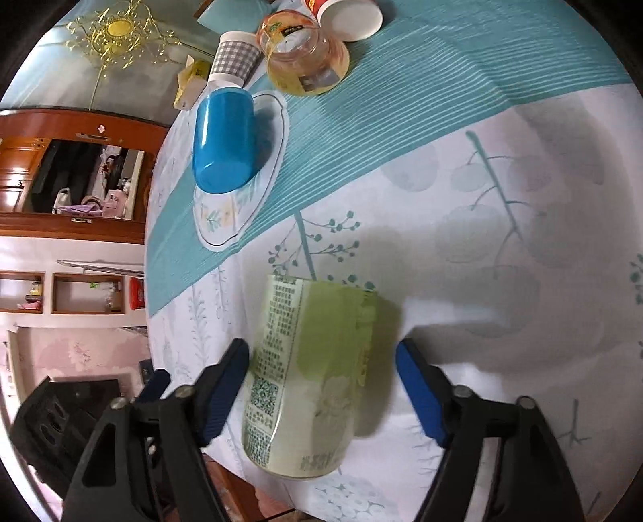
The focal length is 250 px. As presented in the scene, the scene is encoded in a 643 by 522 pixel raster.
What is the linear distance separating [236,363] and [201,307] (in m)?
0.21

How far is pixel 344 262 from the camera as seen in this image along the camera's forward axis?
149 millimetres

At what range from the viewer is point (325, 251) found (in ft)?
0.52

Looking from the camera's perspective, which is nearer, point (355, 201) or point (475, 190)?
point (475, 190)

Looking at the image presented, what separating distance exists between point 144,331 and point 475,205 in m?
1.94

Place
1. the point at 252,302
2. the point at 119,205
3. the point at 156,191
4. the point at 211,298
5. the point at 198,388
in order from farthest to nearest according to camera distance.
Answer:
the point at 119,205 → the point at 156,191 → the point at 211,298 → the point at 252,302 → the point at 198,388

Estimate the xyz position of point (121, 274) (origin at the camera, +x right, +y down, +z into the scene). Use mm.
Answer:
(-1413, -14, 1302)

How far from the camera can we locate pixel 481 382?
93mm

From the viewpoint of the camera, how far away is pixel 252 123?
200 millimetres

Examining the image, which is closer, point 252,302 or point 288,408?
point 288,408

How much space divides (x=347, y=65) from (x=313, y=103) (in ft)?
0.15

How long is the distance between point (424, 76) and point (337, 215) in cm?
11.6

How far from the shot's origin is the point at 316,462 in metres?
0.10

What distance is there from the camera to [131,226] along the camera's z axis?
1081mm

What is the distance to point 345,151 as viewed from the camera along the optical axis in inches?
5.92

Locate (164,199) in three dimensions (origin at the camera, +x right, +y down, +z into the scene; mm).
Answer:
(-360, -176, 458)

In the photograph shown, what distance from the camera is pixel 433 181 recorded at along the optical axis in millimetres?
114
